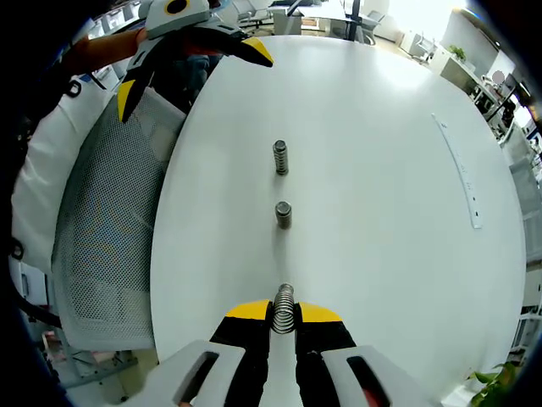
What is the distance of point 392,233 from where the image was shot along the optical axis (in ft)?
0.678

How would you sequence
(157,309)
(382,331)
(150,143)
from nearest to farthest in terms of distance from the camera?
1. (382,331)
2. (157,309)
3. (150,143)

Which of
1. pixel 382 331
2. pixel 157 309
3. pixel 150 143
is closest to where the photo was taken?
pixel 382 331

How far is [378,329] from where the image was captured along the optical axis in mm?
174

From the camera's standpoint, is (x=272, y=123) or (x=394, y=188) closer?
(x=394, y=188)

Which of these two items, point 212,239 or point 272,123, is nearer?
point 212,239

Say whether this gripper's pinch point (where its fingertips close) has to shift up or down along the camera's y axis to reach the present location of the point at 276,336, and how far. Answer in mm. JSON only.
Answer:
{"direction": "down", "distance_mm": 80}

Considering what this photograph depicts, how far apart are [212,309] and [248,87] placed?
40.0cm

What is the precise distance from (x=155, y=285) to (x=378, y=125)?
45.1 cm

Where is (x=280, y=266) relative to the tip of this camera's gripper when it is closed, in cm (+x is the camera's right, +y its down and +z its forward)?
(-0.2, -0.5, 7.9)

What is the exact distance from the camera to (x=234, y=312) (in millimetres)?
87

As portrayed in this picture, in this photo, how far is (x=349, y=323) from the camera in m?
0.181

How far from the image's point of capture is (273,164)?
24.2 centimetres

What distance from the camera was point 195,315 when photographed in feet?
0.628

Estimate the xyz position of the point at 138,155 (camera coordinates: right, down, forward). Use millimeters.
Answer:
(-237, -105, 221)

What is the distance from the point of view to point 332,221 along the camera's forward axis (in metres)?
0.216

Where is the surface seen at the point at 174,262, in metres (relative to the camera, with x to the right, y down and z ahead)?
(-0.143, 0.061, 0.212)

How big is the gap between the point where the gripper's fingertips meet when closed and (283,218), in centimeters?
7.9

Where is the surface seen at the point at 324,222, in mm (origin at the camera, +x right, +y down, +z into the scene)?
(56, 6, 216)

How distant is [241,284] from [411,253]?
0.752 ft

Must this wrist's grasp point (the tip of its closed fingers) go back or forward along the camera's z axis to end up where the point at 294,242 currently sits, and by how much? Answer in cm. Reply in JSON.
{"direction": "forward", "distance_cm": 8.6}

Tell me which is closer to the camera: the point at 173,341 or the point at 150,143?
the point at 173,341

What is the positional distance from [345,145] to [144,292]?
15.38 inches

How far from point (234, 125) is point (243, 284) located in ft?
0.803

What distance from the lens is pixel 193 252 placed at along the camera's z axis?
215mm

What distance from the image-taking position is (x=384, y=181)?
22.7cm

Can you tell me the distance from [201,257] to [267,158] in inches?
6.34
